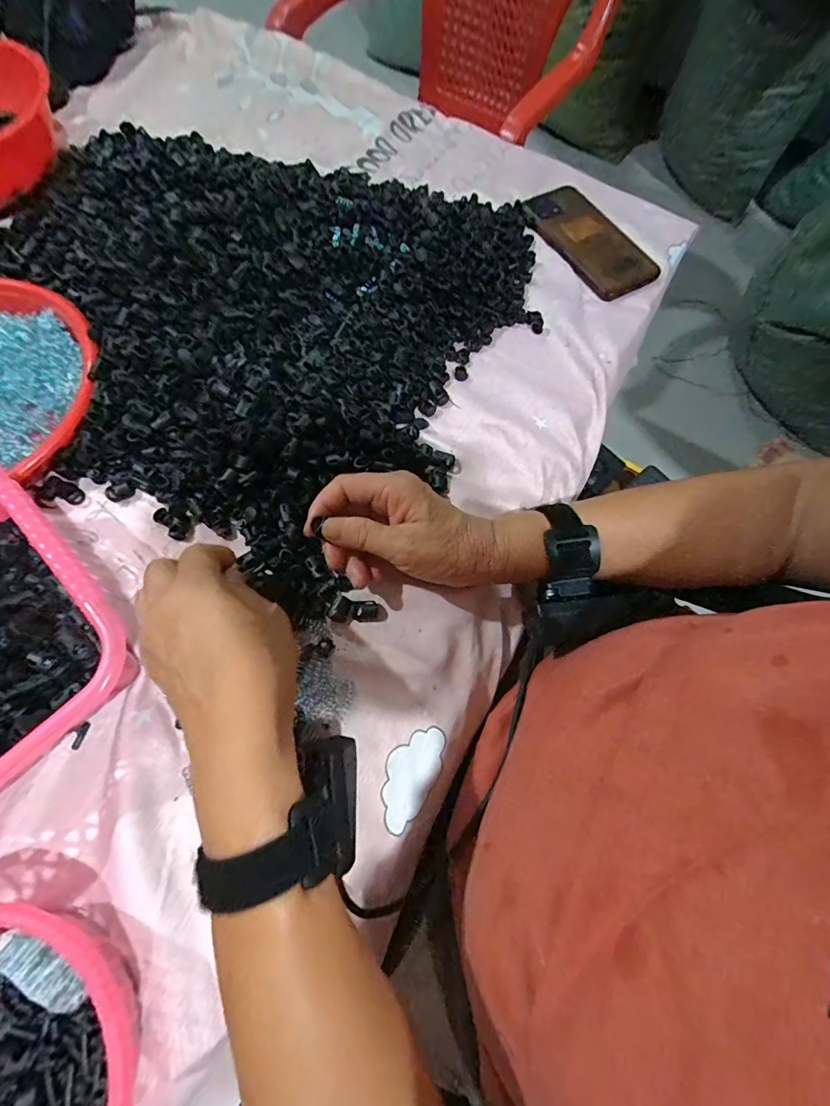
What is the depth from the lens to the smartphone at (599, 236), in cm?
48.4
